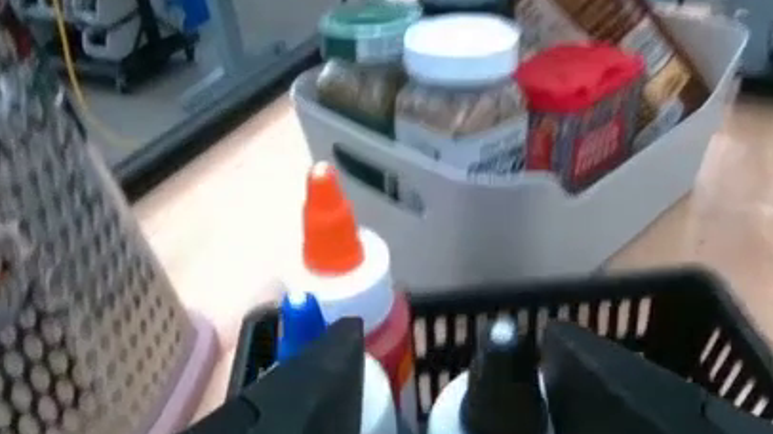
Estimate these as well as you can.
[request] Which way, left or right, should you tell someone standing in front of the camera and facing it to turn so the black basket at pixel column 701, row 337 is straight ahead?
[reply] left
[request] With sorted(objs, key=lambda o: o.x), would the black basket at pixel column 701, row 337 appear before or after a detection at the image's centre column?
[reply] after
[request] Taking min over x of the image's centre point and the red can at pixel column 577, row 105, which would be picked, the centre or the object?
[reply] the centre
